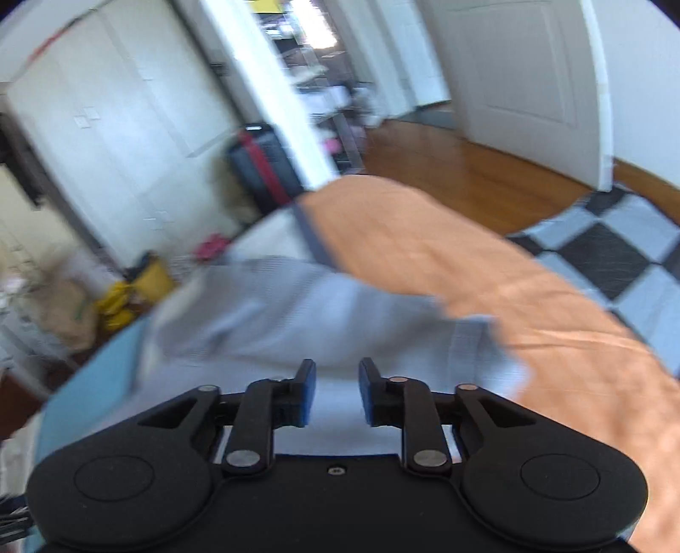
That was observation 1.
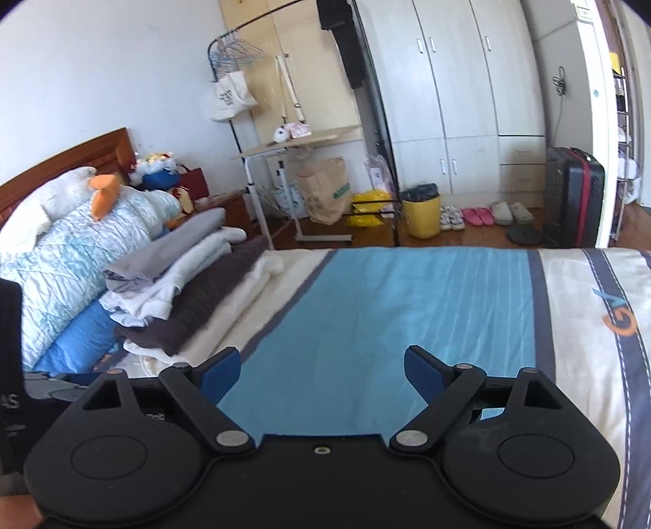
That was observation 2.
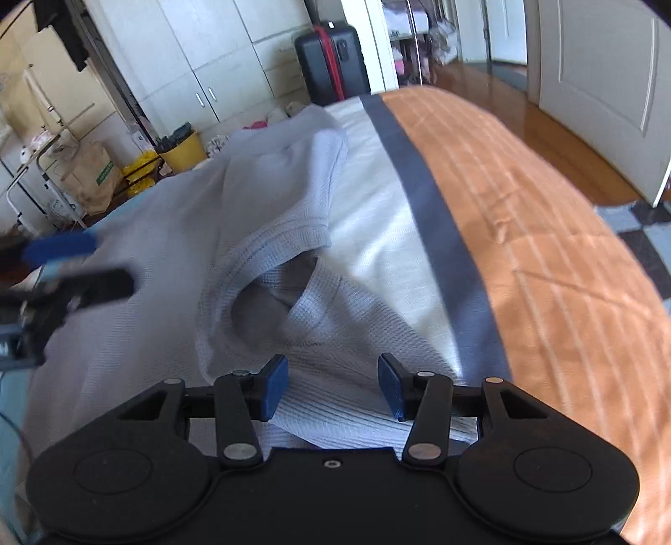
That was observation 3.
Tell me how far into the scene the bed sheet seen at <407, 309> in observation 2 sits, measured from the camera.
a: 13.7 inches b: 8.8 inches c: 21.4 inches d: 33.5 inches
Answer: c
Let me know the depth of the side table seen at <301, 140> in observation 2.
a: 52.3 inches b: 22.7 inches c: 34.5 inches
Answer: a
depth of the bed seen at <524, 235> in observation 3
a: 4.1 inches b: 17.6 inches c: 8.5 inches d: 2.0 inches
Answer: c
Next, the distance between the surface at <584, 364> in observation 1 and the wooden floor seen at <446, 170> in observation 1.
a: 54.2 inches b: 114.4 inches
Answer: a
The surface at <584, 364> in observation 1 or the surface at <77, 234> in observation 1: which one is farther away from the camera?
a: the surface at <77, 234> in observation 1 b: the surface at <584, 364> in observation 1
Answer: a
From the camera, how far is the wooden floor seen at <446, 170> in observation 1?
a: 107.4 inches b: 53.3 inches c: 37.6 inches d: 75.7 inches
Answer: b
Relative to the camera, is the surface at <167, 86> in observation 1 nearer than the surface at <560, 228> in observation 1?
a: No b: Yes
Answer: a
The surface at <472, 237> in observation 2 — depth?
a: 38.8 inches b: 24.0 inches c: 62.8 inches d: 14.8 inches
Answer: c
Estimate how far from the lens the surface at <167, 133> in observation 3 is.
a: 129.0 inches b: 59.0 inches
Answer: b
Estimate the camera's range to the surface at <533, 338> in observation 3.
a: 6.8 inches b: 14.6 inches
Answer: a
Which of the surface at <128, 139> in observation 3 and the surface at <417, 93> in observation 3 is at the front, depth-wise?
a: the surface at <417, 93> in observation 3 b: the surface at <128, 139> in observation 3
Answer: a
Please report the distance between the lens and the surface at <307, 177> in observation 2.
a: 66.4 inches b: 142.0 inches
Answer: a
